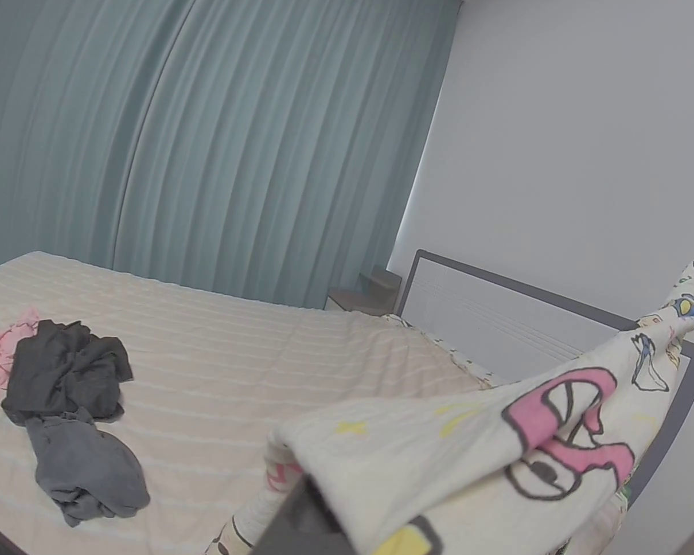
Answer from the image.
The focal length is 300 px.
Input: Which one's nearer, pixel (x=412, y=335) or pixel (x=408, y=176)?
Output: Pixel (x=412, y=335)
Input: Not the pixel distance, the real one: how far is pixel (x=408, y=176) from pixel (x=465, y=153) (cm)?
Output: About 48cm
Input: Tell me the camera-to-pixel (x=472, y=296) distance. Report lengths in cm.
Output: About 130cm
